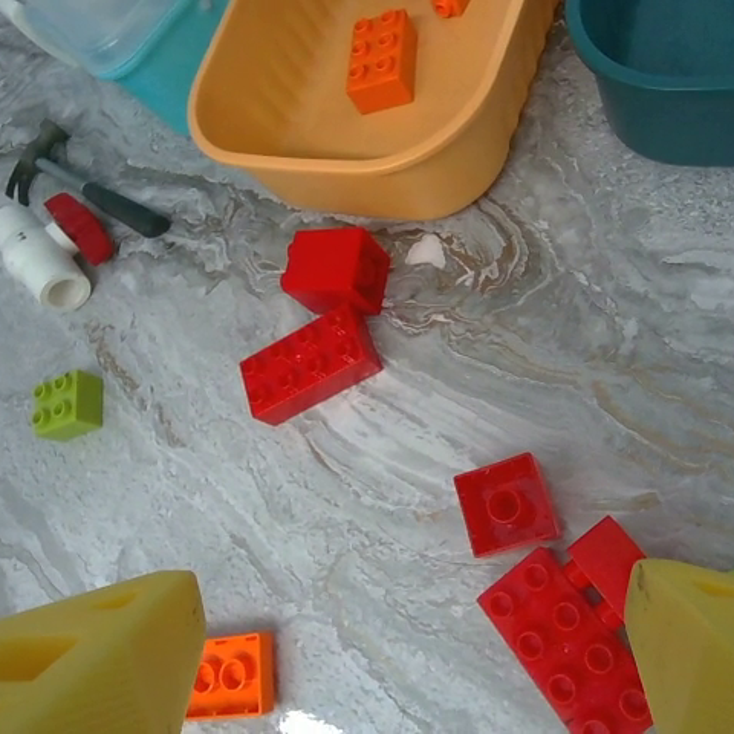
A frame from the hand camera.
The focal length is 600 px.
If the lime brick at (66, 412) were stacked directly on top of the red block at (324, 358), which way would the lime brick at (66, 412) have to shift sideways in the image: left or right?
Right
Filling the blank in 'the red block at (324, 358) is to the ___ of the lime brick at (66, 412)', which word makes it true, right or left?
Right
